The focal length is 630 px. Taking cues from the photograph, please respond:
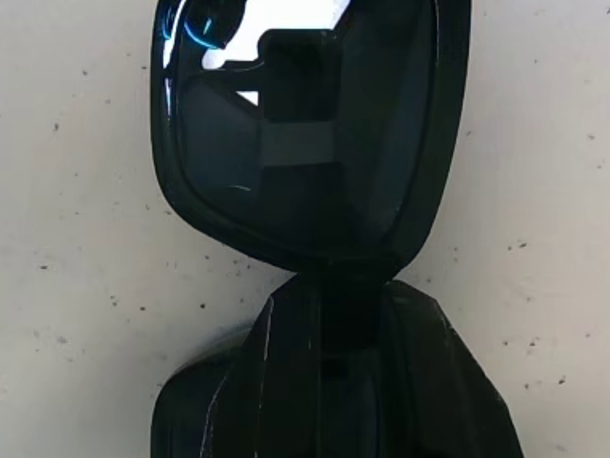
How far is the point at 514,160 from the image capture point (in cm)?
13.5

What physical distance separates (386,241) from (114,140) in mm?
56

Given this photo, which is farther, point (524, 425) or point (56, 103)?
point (524, 425)

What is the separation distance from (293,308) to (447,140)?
1.62 inches

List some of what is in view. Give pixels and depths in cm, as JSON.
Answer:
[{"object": "black sunglasses", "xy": [300, 119], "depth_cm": 11.0}]

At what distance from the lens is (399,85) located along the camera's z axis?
0.110m

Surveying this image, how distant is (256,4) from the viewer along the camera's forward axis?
106 millimetres

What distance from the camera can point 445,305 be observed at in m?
0.145

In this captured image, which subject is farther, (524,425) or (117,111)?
(524,425)

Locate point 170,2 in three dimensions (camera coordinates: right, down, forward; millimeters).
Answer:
(-23, -40, 110)

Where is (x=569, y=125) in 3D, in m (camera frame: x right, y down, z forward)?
(0.055, -0.022, 0.134)

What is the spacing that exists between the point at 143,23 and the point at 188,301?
5.8 cm

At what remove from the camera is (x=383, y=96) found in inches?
4.35

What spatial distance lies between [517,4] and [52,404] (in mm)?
131

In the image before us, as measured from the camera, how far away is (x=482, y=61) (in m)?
0.126

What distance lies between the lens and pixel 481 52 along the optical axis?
12.6cm

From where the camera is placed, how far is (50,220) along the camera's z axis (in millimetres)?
126
